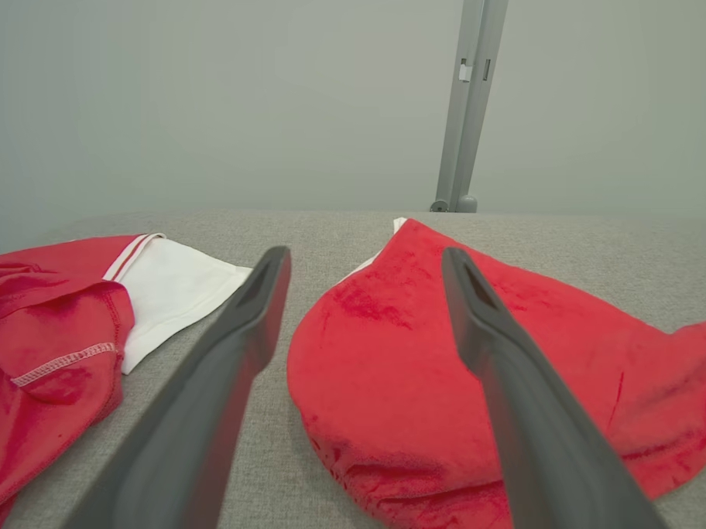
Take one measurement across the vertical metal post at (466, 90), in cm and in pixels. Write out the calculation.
Physical size ≈ 6.9 cm
Edges: (451, 88), (488, 94)
Apparent size = √((488 - 451)² + (94 - 88)²) = 37 px
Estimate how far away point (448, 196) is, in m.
0.767
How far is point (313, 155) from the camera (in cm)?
71.0
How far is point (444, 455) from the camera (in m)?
0.159
